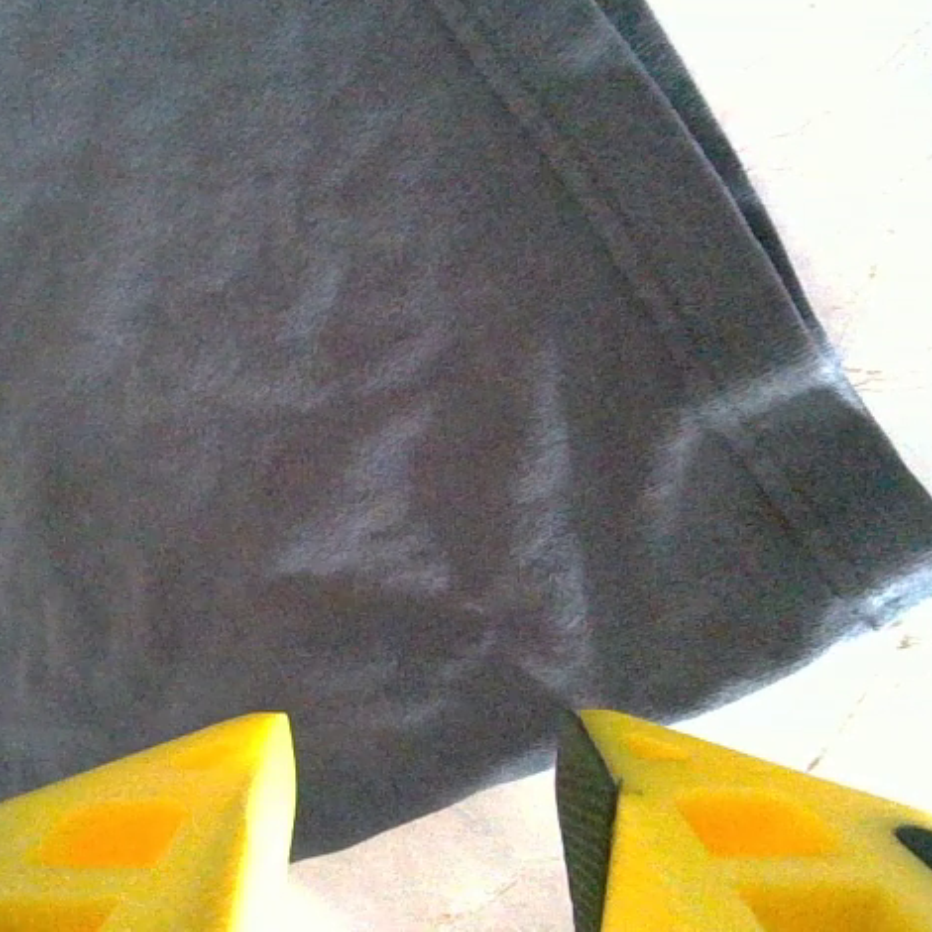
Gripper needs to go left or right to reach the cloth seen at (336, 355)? left
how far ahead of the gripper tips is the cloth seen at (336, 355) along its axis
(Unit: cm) around 9.5 centimeters
